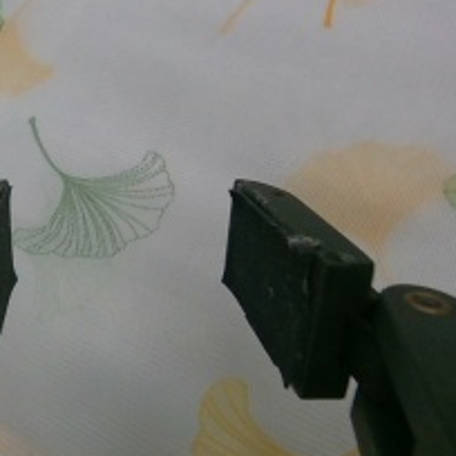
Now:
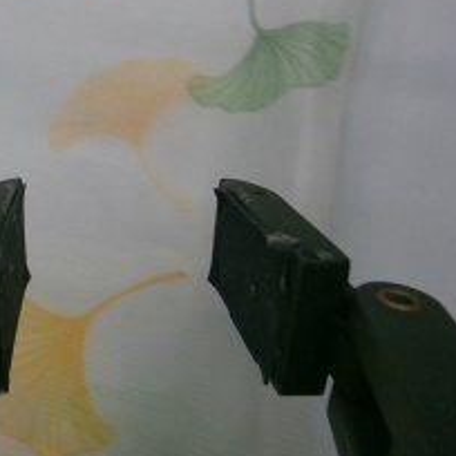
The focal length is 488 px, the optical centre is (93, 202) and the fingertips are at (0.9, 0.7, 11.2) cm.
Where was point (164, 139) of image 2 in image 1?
[414, 250]
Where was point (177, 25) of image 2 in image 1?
[429, 108]
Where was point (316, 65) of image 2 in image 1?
out of view
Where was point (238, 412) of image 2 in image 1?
out of view
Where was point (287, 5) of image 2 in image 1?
out of view
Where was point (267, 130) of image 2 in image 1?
out of view
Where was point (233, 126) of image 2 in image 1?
out of view
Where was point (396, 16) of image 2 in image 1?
out of view
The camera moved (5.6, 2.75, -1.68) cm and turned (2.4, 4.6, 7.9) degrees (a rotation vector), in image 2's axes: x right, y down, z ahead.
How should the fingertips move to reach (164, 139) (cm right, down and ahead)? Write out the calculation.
Match in image 1: (414, 250)
Lens distortion: small
With the camera's turn undone = (414, 250) rotated by (-2.4, -4.6, -7.9) degrees = (366, 228)
Disparity in x = 366 - 164 = 202 px
Pixels from centre = 366 - 93 = 273 px
Depth = (focal length · move right - pixels from centre · move ahead) / disparity = (488 · 5.6 - 273 · (-1.68)) / 202 = (2732.8 - (-458.64)) / 202 = 3191.44 / 202 = 15.8 cm
Right of the camera = (x - centre x) · depth / focal length = (164 - 93) · 15.8 / 488 = 2.3 cm
Down from the camera = (y - centre y) · depth / focal length = (139 - 202) · 15.8 / 488 = -2.0 cm
From the fingertips = (right, down, depth) - fingertips = (2.3, -2.0, 15.8) - (0.9, 0.7, 11.2) = (1.4, -2.7, 4.6) cm
Between the fingers? no
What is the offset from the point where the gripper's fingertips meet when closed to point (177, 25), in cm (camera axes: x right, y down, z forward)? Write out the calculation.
Match in image 1: (429, 108)
Lens distortion: small
With the camera's turn undone = (429, 108) rotated by (-2.4, -4.6, -7.9) degrees = (358, 93)
Disparity in x = 358 - 177 = 181 px
Pixels from centre = 358 - 93 = 265 px
Depth = (focal length · move right - pixels from centre · move ahead) / disparity = (488 · 5.6 - 265 · (-1.68)) / 181 = (2732.8 - (-445.2)) / 181 = 3178 / 181 = 17.6 cm
Right of the camera = (x - centre x) · depth / focal length = (177 - 93) · 17.6 / 488 = 3.0 cm
Down from the camera = (y - centre y) · depth / focal length = (25 - 202) · 17.6 / 488 = -6.4 cm
From the fingertips = (right, down, depth) - fingertips = (3.0, -6.4, 17.6) - (0.9, 0.7, 11.2) = (2.1, -7.1, 6.4) cm
Between the fingers? no
